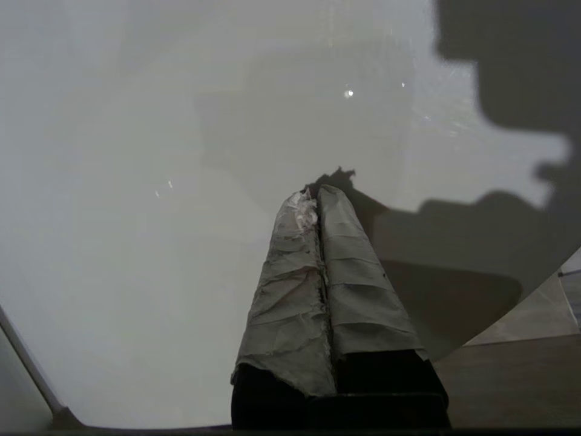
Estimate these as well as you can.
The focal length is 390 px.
[request] Tell me the distance between the camera and pixel <464, 161>. (Unit: centimetres) Digits only.
[reply] 16.5
[request] Distance between pixel <266, 116> and pixel <535, 328> please
(Unit: centimetres) Digits only.
[reply] 59.5
[request] From this vantage point, how far off is pixel <118, 402> in centimetres? Digits only.
[reply] 34.8
[request] i need the depth for pixel <266, 116>
(Unit: centimetres) Digits only.
[reply] 18.8
[request] is the camera less than 10 centimetres away from pixel <435, 138>
(yes/no)
[reply] No.
[request] what is distance of pixel <25, 45> to the camera
(Unit: centimetres) Digits only.
[reply] 23.9
